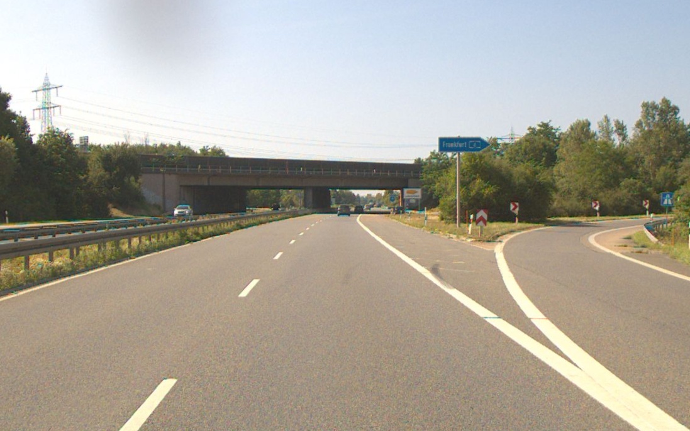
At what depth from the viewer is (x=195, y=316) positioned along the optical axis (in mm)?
13890

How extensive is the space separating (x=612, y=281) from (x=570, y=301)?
17.5ft

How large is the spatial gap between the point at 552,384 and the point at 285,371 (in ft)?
7.93

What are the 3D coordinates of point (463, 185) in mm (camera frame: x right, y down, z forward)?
(8775, -2157, 75304)

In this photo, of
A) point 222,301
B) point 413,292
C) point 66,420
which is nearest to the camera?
point 66,420

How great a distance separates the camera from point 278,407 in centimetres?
774

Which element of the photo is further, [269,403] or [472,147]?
[472,147]

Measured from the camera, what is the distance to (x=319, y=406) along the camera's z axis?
778cm

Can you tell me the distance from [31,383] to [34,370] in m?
0.58

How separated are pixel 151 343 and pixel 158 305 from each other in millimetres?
4151

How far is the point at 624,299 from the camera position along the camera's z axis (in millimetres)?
17206

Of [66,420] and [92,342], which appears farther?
[92,342]

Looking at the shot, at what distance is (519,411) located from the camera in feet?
25.5

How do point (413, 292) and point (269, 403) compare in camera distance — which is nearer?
point (269, 403)

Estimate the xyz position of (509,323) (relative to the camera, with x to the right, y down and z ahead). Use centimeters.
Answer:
(216, 135, 1338)

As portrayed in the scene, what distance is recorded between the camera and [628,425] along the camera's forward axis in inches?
286

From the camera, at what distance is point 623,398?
825 centimetres

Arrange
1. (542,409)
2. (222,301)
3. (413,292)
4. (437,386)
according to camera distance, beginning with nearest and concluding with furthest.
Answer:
1. (542,409)
2. (437,386)
3. (222,301)
4. (413,292)

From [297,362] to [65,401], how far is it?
107 inches

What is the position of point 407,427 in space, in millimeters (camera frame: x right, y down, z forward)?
(431, 1398, 7027)

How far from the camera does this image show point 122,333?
11870mm

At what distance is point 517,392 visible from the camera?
843 centimetres

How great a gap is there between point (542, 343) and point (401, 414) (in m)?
4.24
